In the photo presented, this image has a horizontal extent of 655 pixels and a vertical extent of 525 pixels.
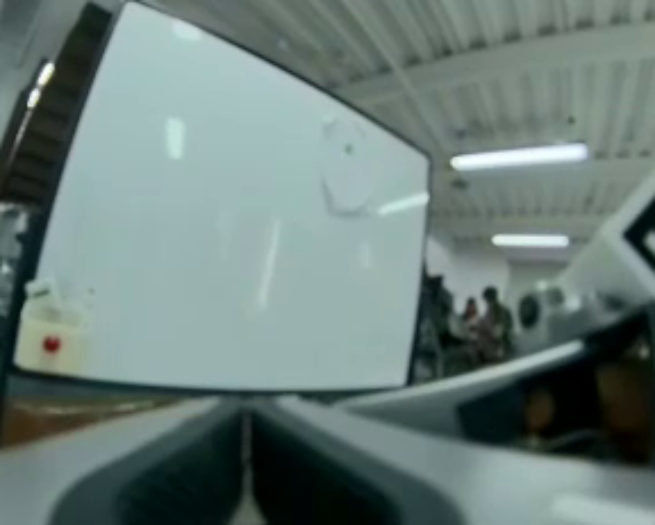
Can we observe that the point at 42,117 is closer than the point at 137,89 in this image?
No

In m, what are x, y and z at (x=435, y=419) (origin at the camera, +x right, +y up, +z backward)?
(0.039, -0.055, -0.119)

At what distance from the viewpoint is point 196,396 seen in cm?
74.8

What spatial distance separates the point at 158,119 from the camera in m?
0.673

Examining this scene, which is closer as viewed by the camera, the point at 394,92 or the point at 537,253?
the point at 394,92

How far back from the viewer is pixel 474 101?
2.843 m

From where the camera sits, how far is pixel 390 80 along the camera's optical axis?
2581 mm

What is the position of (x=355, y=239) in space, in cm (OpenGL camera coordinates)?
(9.0, 7.0, -108.8)

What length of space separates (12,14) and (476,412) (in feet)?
10.766

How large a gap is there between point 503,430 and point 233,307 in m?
0.753

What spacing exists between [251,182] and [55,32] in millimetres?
2496

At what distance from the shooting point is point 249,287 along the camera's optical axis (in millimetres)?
838

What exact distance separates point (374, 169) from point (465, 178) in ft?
10.242

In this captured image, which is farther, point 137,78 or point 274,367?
point 274,367

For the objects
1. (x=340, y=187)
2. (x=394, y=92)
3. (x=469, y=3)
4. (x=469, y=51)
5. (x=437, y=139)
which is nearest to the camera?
(x=340, y=187)

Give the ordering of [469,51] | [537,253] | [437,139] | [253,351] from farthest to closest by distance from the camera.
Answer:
[537,253], [437,139], [469,51], [253,351]

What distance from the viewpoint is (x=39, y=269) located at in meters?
0.516

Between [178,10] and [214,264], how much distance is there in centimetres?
209.5

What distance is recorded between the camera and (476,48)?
2.194 m

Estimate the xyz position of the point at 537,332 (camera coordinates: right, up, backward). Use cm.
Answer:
(10.5, -3.6, -16.6)

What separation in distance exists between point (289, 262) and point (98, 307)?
49.4 cm

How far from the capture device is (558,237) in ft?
14.721

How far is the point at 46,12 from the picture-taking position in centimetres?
148.3
